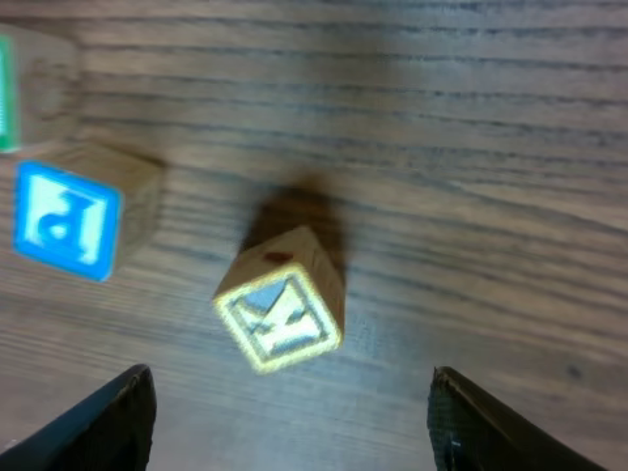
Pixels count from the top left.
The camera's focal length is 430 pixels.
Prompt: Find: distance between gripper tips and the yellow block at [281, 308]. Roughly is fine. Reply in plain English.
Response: The gap is 3 cm.

